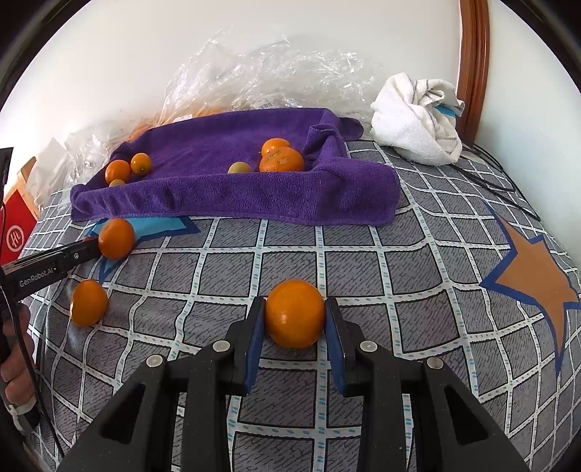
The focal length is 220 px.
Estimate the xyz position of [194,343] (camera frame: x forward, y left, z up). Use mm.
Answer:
(113, 58, -56)

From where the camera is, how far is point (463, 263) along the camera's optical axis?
133 mm

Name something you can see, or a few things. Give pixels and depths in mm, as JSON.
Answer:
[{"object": "checked bed cover", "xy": [399, 276], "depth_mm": 136}, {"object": "orange", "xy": [295, 313], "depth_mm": 102}, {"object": "bags", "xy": [261, 73], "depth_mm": 333}]

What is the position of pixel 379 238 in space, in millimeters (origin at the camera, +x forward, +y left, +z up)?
(160, -64, 7)

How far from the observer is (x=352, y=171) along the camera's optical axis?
15.2 cm

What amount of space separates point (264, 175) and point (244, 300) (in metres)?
0.09

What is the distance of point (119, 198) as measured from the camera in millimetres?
181

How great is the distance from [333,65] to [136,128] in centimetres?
40.7

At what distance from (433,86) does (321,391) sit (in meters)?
0.38

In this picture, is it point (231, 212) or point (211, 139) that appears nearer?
point (231, 212)

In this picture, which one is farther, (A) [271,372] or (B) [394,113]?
(B) [394,113]

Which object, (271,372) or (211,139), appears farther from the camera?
(211,139)

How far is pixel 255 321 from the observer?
0.09m

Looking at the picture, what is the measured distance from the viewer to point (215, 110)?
13.81 inches

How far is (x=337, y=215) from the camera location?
0.17 meters

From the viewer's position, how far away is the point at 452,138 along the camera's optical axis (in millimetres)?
219

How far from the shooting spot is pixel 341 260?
0.483 ft

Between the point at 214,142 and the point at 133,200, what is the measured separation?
16.5 centimetres
